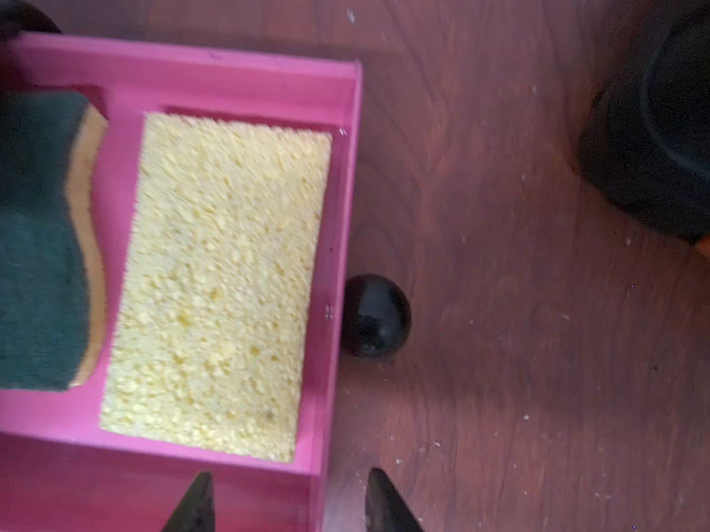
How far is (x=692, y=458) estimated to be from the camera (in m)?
0.183

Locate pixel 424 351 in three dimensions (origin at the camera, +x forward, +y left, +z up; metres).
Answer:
(0.176, -0.028, -0.035)

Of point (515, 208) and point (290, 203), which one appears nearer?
point (290, 203)

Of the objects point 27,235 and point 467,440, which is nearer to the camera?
point 27,235

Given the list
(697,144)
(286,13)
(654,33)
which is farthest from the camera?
(286,13)

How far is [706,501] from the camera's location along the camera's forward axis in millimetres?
181

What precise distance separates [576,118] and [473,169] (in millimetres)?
50

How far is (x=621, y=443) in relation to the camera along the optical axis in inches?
7.09

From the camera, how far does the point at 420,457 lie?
17.0cm

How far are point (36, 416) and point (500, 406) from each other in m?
0.200

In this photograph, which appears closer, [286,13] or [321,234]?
[321,234]

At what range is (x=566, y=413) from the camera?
0.179 m

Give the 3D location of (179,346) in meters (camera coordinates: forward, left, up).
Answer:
(0.145, 0.070, -0.029)

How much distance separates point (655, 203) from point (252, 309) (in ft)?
0.497

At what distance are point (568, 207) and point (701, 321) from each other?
6.8cm

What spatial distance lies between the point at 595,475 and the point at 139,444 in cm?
19.1

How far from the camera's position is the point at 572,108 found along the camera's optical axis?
0.640 ft

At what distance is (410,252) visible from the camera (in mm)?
180

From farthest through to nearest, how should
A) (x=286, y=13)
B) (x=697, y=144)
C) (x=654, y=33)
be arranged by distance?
(x=286, y=13) > (x=654, y=33) > (x=697, y=144)

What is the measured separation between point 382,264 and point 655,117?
0.100 metres

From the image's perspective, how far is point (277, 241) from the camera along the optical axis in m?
0.154

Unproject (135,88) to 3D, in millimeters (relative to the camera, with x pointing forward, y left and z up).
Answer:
(158, 96, 73)

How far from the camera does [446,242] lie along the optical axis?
18.2 centimetres
